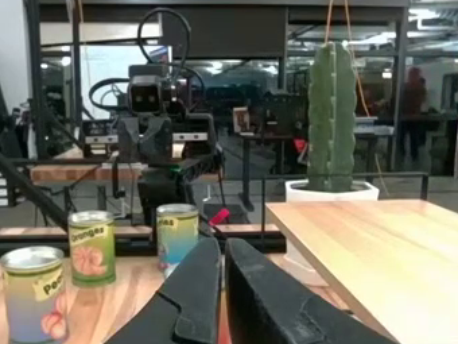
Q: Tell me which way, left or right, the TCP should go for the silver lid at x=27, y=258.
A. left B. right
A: A
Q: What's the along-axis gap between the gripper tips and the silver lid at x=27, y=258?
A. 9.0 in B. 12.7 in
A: B
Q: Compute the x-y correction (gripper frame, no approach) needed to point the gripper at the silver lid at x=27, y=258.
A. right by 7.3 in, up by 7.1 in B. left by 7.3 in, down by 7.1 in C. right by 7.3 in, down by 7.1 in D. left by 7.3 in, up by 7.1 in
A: B
